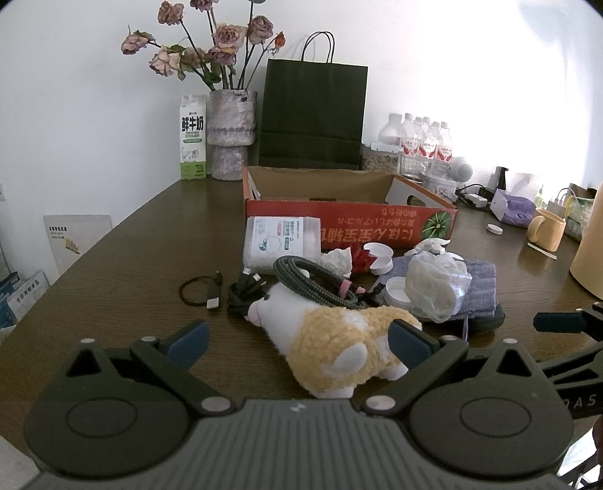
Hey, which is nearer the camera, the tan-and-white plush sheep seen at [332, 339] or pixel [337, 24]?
The tan-and-white plush sheep seen at [332, 339]
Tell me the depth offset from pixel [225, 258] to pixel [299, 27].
25.3 cm
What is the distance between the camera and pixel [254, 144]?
72.0 cm
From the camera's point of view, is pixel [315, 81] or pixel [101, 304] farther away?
Pixel [315, 81]
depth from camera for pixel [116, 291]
27.2 cm
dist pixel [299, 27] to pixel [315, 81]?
22.1 cm
